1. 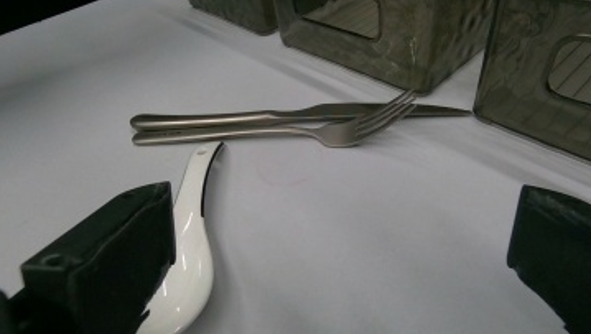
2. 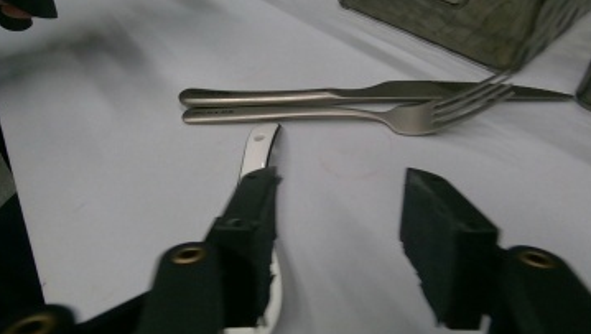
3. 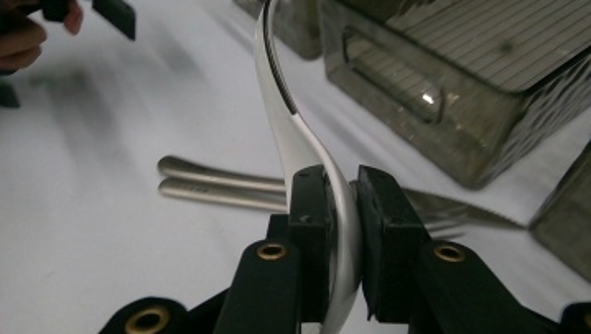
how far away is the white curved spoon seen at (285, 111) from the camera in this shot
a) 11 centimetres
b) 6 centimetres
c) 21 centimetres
a
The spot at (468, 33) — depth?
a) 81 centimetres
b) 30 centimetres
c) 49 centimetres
b
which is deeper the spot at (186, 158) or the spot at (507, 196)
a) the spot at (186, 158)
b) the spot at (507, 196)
a
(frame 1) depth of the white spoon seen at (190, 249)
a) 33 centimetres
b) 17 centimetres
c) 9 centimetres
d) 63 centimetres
b
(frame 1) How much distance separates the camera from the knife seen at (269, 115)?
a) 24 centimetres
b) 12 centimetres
a
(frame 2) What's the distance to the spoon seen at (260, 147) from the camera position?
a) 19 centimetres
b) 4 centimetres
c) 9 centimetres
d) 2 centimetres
a
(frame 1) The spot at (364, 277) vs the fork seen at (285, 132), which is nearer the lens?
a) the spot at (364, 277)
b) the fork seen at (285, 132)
a
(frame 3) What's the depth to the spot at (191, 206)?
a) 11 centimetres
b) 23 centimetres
b
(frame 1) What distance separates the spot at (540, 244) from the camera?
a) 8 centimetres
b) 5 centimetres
a
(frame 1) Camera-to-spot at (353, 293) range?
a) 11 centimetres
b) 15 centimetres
b
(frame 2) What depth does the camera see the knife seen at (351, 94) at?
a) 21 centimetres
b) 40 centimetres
a
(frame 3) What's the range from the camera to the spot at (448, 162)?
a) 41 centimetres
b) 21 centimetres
b
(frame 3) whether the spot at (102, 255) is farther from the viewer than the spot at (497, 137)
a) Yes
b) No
a
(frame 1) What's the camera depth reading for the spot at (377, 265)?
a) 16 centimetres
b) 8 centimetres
a
